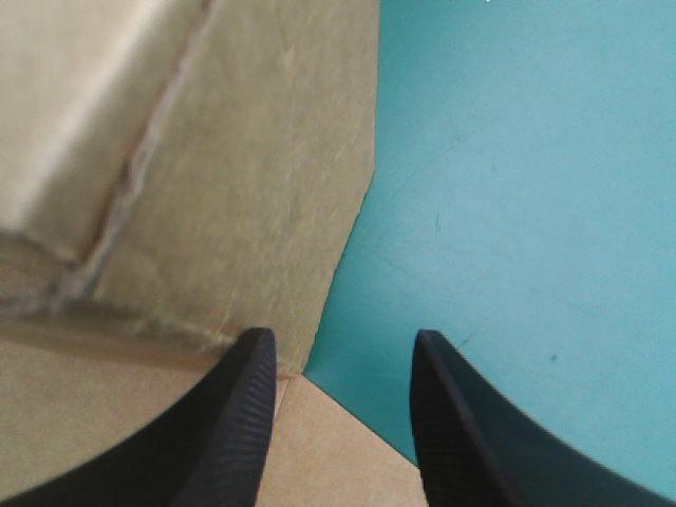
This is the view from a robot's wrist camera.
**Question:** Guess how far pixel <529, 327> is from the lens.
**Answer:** 22.9 centimeters

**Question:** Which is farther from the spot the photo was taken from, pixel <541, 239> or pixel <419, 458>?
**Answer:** pixel <541, 239>

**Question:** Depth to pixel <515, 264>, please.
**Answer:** 23.5 centimeters

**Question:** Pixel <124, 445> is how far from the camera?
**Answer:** 7.3 centimeters

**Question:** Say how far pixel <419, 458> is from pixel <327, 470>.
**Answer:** 12.8 centimeters

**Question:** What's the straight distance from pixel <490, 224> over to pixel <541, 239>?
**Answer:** 2.3 centimeters

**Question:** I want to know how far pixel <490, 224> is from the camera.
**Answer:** 23.9 centimeters

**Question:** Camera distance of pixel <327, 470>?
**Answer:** 22.4 centimeters

